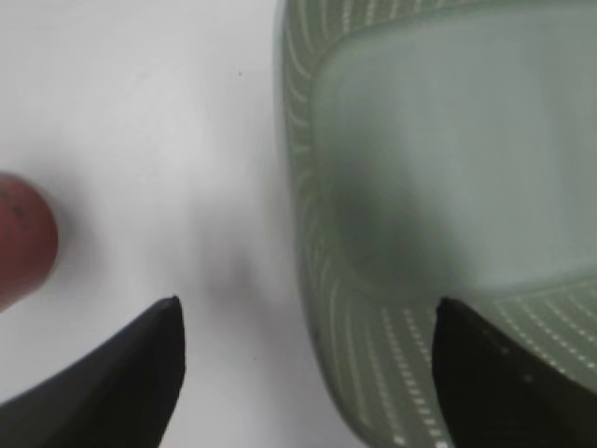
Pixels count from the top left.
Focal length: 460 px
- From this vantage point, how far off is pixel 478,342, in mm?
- It's roughly 94 millimeters from the lens.
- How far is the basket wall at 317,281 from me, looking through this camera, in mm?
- Estimated at 205 millimeters.
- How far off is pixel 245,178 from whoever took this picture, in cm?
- The camera is 20.8 centimeters from pixel 245,178.
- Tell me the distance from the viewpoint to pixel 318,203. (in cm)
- Depth: 20.7 centimeters.
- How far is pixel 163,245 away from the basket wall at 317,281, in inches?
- Around 2.8 inches, point to point.
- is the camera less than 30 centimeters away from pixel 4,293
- Yes.
